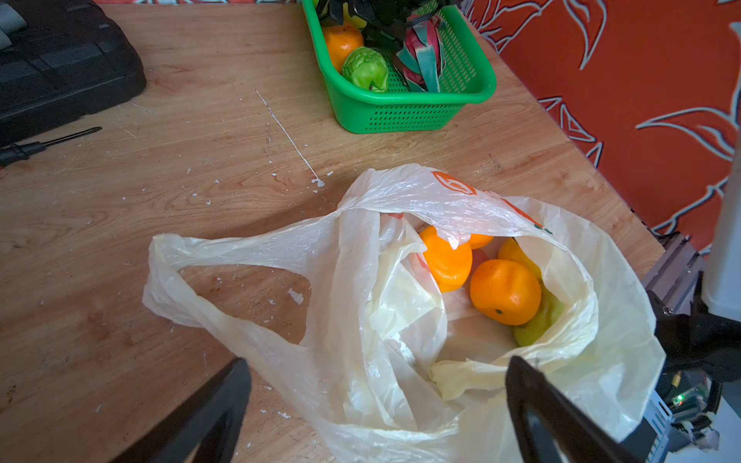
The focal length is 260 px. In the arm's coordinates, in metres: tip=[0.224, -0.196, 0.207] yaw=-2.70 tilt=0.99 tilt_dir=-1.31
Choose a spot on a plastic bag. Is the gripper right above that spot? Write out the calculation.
Plastic bag: pixel (413, 354)
Going straight down, the gripper lands at: (322, 375)
Offset right in the image ≈ 0.096 m
Offset up in the image ≈ 0.018 m
Image right, in the arm's axes = (cos(yaw), sin(yaw)) = (cos(-2.70), sin(-2.70)) = (-0.904, -0.427)
Image up, in the arm's axes = (-sin(yaw), cos(yaw)) = (0.427, -0.904)
Move = offset right * image right + offset up * image up = 0.096 * (-0.904, -0.427) + 0.018 * (0.427, -0.904) = (-0.079, -0.057) m
New position = tip + move = (0.224, -0.196) + (-0.079, -0.057) = (0.145, -0.253) m
Length of the move = sqrt((-0.079)^2 + (-0.057)^2) = 0.097 m
Lined up (within 0.02 m)? 0.097 >= 0.02, so no
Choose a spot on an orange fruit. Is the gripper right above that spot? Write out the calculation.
Orange fruit: pixel (505, 286)
Going straight down, the gripper lands at: (322, 375)
Offset right in the image ≈ 0.187 m
Offset up in the image ≈ 0.078 m
Image right, in the arm's axes = (cos(yaw), sin(yaw)) = (cos(-2.70), sin(-2.70)) = (-0.904, -0.427)
Image up, in the arm's axes = (-sin(yaw), cos(yaw)) = (0.427, -0.904)
Move = offset right * image right + offset up * image up = 0.187 * (-0.904, -0.427) + 0.078 * (0.427, -0.904) = (-0.136, -0.150) m
New position = tip + move = (0.224, -0.196) + (-0.136, -0.150) = (0.088, -0.346) m
Length of the move = sqrt((-0.136)^2 + (-0.150)^2) = 0.202 m
Lined up (within 0.02 m)? 0.202 >= 0.02, so no
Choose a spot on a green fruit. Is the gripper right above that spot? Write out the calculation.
Green fruit: pixel (364, 68)
Going straight down, the gripper lands at: (322, 375)
Offset right in the image ≈ 0.021 m
Offset up in the image ≈ 0.367 m
Image right, in the arm's axes = (cos(yaw), sin(yaw)) = (cos(-2.70), sin(-2.70)) = (-0.904, -0.427)
Image up, in the arm's axes = (-sin(yaw), cos(yaw)) = (0.427, -0.904)
Move = offset right * image right + offset up * image up = 0.021 * (-0.904, -0.427) + 0.367 * (0.427, -0.904) = (0.138, -0.341) m
New position = tip + move = (0.224, -0.196) + (0.138, -0.341) = (0.362, -0.537) m
Length of the move = sqrt(0.138^2 + (-0.341)^2) = 0.368 m
Lined up (within 0.02 m)? 0.368 >= 0.02, so no
